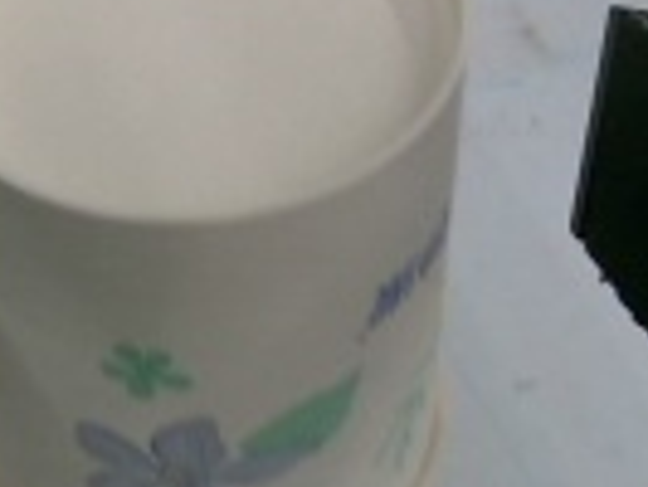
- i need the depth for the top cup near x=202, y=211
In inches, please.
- Looks like 3.4 in.
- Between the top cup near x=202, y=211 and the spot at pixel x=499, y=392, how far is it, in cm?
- 20.1 cm or so.
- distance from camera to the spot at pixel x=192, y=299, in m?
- I'd say 0.093 m.
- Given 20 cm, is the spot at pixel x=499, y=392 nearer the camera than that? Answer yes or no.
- No
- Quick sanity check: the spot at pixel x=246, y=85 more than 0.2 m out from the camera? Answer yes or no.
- No
